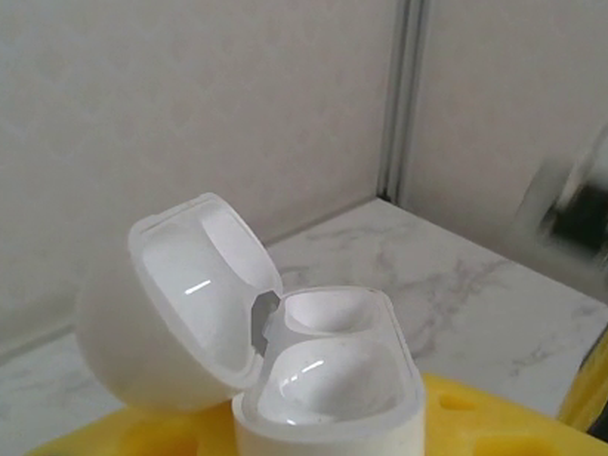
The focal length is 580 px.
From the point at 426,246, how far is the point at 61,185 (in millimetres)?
464

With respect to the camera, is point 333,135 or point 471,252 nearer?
point 471,252

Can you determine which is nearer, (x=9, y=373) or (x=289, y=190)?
(x=9, y=373)

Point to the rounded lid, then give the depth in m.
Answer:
(175, 314), 0.068 m

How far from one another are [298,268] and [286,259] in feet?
0.080

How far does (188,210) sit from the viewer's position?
3.43 inches

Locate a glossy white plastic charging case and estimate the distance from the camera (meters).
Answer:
(332, 440), 0.056 meters

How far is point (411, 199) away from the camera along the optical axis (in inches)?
37.85

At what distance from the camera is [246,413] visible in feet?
0.209

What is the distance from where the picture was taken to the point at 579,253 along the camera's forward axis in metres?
0.188

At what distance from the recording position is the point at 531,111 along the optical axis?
75.7 cm

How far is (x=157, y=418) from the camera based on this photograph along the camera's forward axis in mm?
75

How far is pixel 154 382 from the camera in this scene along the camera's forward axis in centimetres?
6.8

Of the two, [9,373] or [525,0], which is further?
[525,0]

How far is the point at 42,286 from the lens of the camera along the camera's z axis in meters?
0.597

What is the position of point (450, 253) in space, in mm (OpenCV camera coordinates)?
(198, 35, 775)

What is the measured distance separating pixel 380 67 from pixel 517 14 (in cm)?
20.2

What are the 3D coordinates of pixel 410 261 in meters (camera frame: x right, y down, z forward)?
(0.139, 0.043, 0.751)

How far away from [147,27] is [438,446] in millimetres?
559
